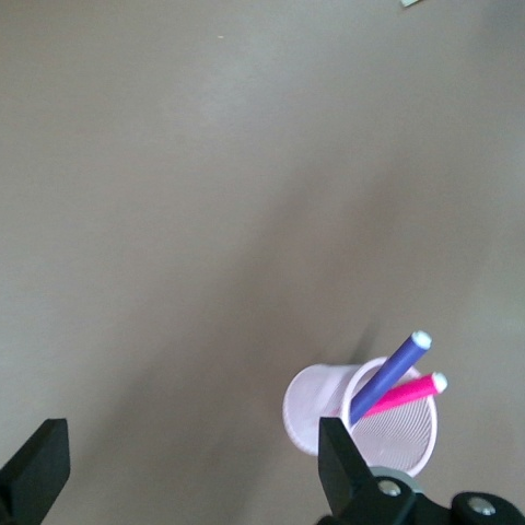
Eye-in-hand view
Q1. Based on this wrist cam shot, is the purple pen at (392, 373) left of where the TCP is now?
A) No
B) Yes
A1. A) No

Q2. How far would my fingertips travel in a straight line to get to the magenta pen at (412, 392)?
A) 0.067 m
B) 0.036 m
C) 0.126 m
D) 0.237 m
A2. D) 0.237 m

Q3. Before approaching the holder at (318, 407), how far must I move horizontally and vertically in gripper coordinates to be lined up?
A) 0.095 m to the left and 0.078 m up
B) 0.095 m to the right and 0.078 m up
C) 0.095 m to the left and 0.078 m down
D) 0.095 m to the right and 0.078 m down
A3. D) 0.095 m to the right and 0.078 m down

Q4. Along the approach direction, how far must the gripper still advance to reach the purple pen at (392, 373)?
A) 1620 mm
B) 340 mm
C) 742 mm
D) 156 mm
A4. D) 156 mm

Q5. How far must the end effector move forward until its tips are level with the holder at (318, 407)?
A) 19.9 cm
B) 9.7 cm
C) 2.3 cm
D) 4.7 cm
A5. A) 19.9 cm

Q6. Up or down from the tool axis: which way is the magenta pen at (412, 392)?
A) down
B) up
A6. A) down

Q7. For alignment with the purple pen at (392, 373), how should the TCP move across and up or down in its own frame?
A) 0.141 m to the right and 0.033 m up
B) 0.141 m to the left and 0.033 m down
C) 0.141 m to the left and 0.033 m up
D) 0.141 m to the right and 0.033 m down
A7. D) 0.141 m to the right and 0.033 m down

